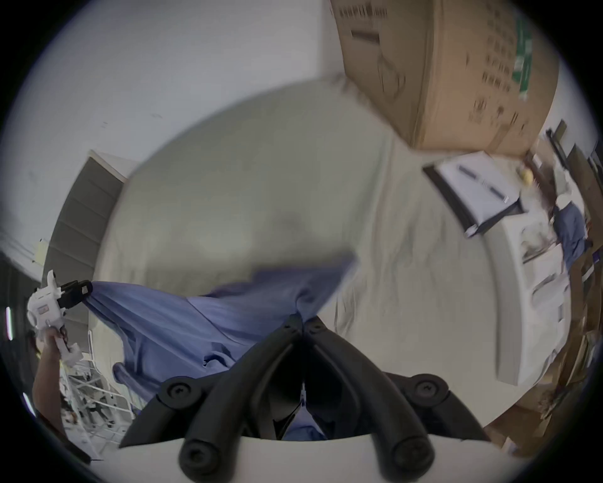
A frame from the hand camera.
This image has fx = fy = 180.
Is the point at (x=405, y=267) nearer to the point the photo was taken from than the point at (x=429, y=154)?
Yes.
distance camera the point at (x=269, y=260)
29.6 cm.
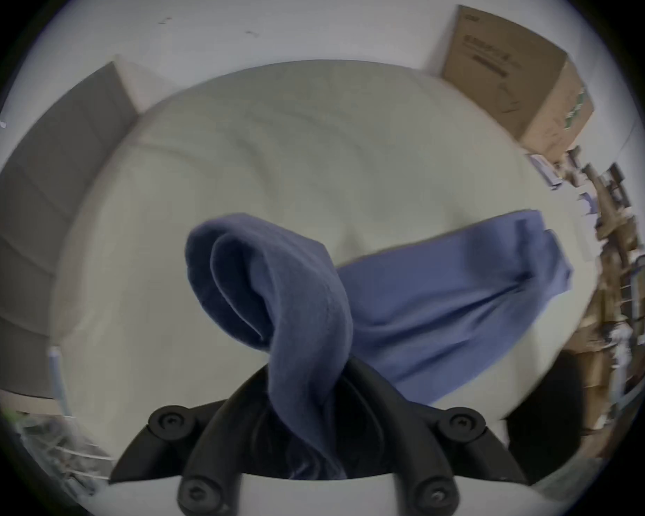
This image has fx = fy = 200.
Is the point at (x=223, y=212) nearer to the point the photo was taken from than the point at (x=324, y=94)?
Yes.
distance camera the point at (x=204, y=387)
15.1 cm.
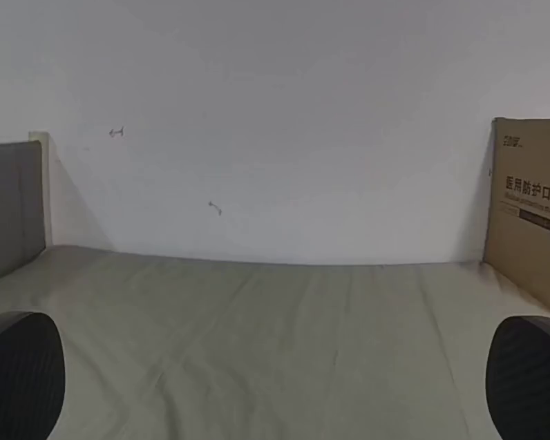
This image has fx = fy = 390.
Is the point at (x=8, y=27) nearer to the point the photo was taken from than the point at (x=132, y=426)?
No.
distance camera the point at (x=235, y=297)
98.8 cm.
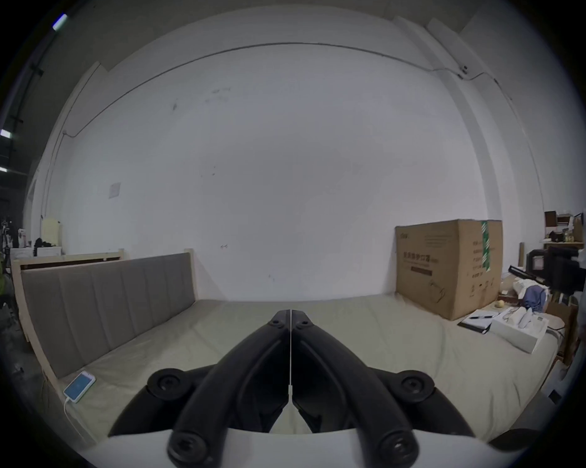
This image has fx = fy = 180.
Is the point at (x=357, y=133) nearer to the point the photo was taken from than the point at (x=348, y=332)?
No.
distance camera the point at (x=183, y=334)
62.1 cm.
